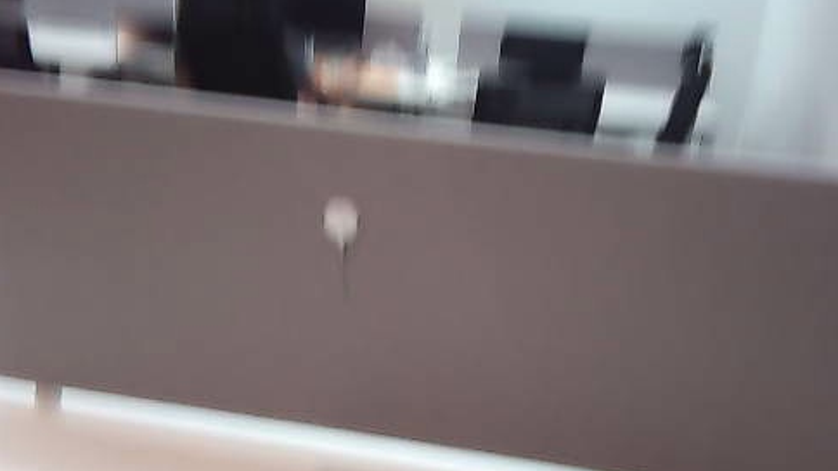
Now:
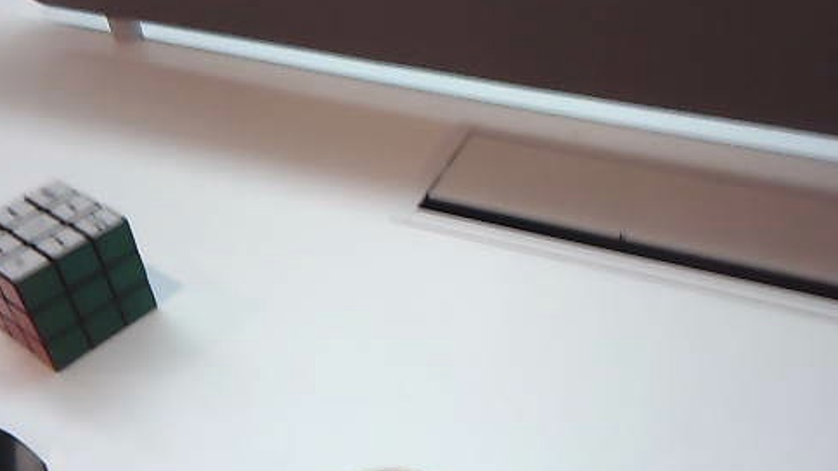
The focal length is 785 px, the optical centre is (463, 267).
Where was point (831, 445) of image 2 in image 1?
out of view
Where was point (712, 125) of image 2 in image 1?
[493, 458]
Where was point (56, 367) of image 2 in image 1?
out of view
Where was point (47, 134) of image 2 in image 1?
out of view
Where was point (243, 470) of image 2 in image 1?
out of view
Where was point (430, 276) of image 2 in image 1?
out of view
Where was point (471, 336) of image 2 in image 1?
out of view
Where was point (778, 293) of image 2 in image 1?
out of view
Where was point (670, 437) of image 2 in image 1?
out of view
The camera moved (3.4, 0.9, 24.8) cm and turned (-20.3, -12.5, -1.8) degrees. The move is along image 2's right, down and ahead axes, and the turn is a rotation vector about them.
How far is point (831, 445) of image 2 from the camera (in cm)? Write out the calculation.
In image 1: out of view, so can't triangulate
Depth: about 33.6 cm
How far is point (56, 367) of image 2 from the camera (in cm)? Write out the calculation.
In image 1: out of view, so can't triangulate
Depth: about 37.2 cm
